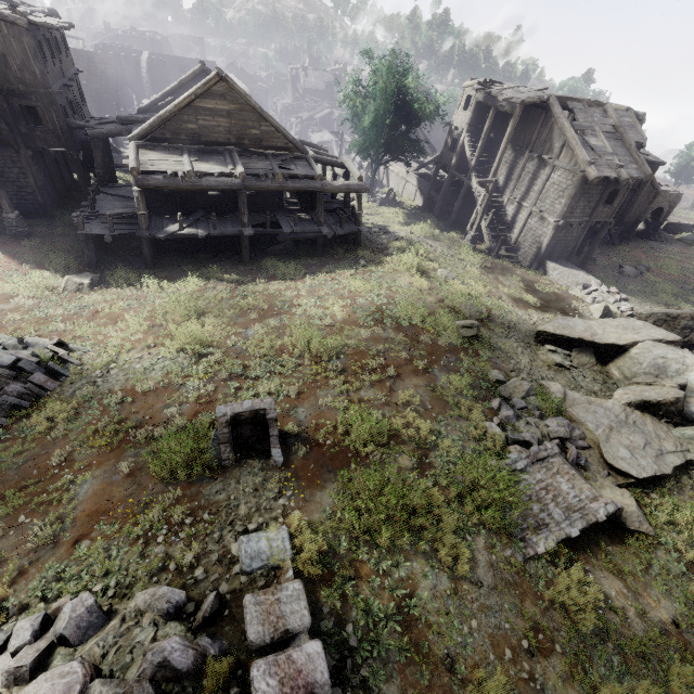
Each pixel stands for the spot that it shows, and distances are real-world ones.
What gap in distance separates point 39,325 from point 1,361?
302 cm

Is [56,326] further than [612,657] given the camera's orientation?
Yes

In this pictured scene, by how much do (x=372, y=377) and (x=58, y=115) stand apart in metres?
22.4

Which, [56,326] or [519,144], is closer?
[56,326]

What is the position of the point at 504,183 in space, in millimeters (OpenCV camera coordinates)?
(11886, -12294, 26141)

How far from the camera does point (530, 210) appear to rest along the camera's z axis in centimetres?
2405

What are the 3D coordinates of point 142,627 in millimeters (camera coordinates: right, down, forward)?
(-2948, 4042, 5004)

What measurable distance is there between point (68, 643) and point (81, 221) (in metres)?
16.2

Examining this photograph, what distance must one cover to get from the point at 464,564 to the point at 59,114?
2692cm

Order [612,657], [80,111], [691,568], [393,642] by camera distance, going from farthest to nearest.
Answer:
[80,111] → [691,568] → [612,657] → [393,642]

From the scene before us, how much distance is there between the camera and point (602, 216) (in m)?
23.6

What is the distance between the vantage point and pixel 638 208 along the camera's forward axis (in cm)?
3441

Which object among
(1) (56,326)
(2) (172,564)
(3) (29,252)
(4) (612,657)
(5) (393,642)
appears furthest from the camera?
(3) (29,252)

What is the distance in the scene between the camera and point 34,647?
4.62 meters

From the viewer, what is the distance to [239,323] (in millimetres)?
13688

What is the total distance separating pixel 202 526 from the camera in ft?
21.5

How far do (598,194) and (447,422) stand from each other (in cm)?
2141

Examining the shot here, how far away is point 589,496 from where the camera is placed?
335 inches

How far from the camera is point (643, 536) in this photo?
8.36m

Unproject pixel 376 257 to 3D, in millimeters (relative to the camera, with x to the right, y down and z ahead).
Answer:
(1687, -5060, 19625)

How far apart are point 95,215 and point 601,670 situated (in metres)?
23.2

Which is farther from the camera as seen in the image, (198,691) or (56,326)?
(56,326)

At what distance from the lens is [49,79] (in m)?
17.7
